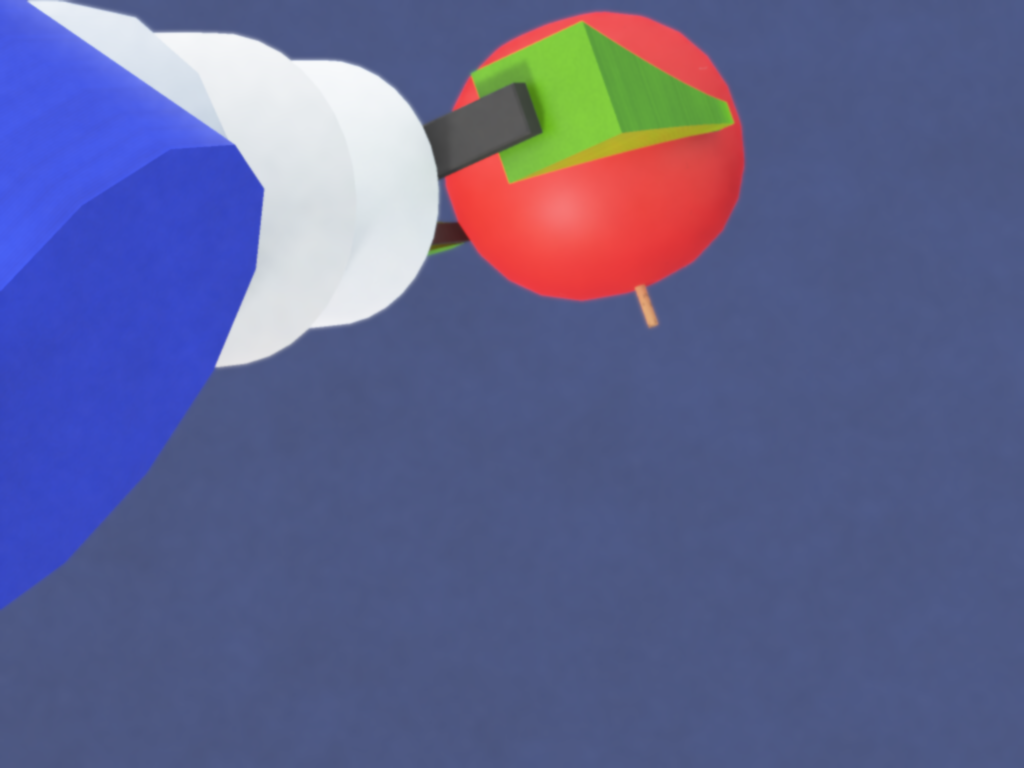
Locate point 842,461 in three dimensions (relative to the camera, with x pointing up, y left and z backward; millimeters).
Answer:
(-40, -170, -2010)

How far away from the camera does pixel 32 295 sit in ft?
2.118

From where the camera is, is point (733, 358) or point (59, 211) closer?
point (59, 211)

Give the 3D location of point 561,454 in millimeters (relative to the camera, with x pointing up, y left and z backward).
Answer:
(-36, -25, -2014)

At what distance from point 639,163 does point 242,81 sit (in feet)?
0.540

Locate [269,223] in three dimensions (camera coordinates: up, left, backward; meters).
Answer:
(0.031, 0.047, -0.759)

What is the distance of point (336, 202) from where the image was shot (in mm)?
779

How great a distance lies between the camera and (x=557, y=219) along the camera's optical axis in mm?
913

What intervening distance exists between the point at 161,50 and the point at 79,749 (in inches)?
48.63

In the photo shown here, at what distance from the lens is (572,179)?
909 millimetres

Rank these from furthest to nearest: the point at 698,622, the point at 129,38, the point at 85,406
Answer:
the point at 698,622 > the point at 129,38 > the point at 85,406

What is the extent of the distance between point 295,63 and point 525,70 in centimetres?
4.8

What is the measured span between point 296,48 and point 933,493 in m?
0.429

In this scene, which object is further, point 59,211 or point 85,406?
point 85,406

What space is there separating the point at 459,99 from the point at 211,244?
0.248 m

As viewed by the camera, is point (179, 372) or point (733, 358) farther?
point (733, 358)

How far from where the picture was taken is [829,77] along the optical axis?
2115mm

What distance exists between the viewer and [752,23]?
213.2 centimetres

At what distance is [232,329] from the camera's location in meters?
0.767

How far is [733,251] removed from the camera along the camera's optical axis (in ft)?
6.782

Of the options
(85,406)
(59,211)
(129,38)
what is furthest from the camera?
(129,38)

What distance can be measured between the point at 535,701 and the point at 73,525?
1245 millimetres

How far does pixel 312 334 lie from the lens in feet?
6.720
